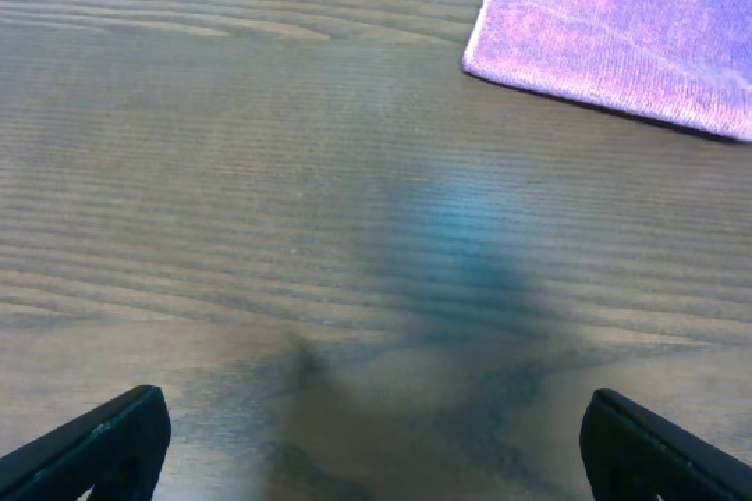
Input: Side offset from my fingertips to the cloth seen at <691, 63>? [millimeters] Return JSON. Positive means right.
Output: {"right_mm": 179}
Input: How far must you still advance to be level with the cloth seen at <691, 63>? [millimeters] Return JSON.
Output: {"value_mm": 201}
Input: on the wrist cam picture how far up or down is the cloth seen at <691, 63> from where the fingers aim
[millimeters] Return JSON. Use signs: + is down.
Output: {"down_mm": -56}
